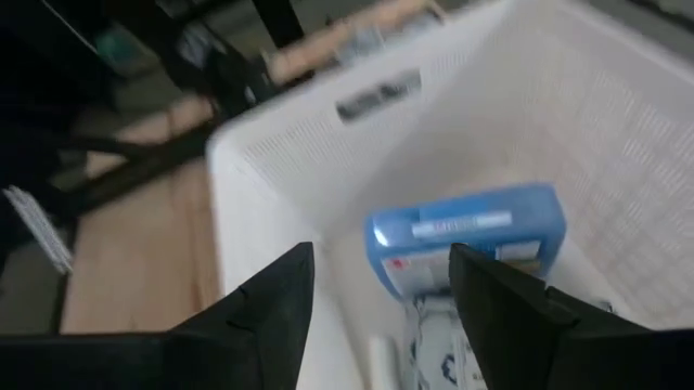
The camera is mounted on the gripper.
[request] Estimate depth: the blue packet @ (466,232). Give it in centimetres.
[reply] 26.4 cm.
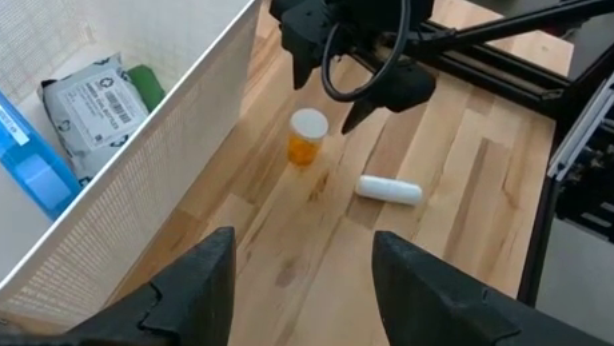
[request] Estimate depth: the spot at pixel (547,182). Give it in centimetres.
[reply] 62.7 cm.
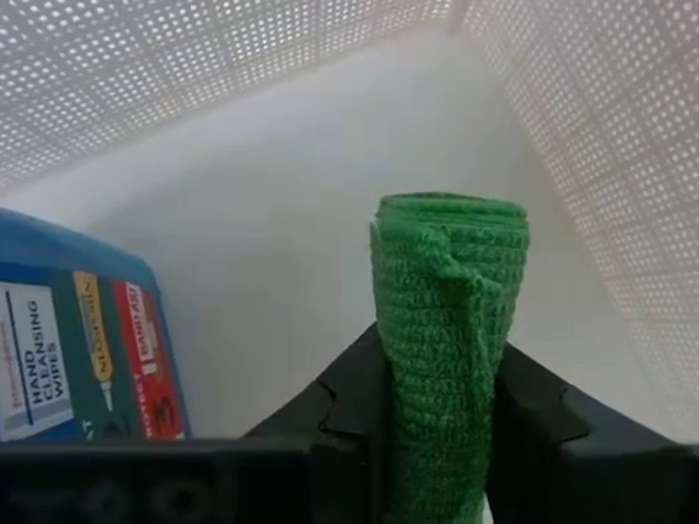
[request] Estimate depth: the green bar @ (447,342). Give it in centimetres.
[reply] 7.5 cm.
